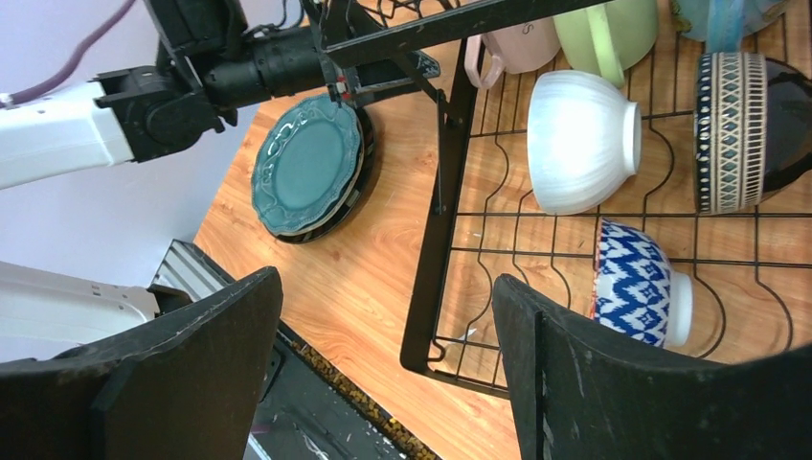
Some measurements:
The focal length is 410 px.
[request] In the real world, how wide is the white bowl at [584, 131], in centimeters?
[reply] approximately 7.9 cm
